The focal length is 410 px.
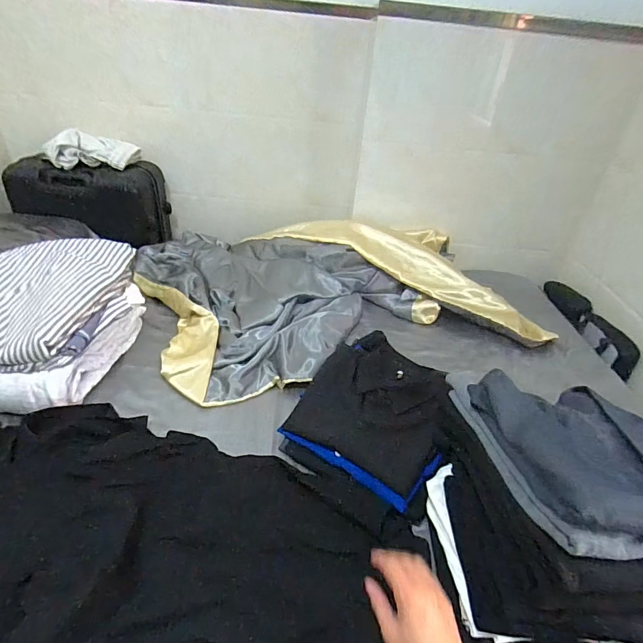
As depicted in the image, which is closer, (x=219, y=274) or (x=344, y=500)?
(x=344, y=500)

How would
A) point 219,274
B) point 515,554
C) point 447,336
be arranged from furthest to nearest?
1. point 219,274
2. point 447,336
3. point 515,554

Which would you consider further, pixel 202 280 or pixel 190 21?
pixel 190 21

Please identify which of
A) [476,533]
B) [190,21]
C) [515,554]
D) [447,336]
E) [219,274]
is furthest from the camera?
[190,21]

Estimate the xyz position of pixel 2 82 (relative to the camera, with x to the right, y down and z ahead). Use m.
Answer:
(-1.156, -0.867, 1.467)

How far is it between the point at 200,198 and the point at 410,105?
909mm

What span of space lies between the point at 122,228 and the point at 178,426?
94.3 centimetres

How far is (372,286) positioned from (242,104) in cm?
90.1

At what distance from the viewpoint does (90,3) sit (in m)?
1.283

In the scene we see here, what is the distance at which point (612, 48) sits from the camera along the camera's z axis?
1118 millimetres

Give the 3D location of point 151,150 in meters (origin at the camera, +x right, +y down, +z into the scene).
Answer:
(-0.657, -0.659, 1.564)

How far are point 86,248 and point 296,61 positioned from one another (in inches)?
39.24

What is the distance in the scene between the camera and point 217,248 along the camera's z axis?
131.7 centimetres

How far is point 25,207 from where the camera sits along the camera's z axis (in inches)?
53.66

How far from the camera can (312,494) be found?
65.9cm

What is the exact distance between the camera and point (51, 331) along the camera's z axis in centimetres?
74.9

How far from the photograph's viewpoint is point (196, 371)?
0.868 meters

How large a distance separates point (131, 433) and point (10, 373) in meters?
0.255

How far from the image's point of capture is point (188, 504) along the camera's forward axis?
2.046 ft

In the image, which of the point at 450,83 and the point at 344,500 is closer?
the point at 344,500

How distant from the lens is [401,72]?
1159 mm

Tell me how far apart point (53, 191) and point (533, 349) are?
1567 millimetres

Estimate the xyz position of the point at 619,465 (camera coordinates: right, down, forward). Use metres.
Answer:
(0.342, 0.165, 0.465)
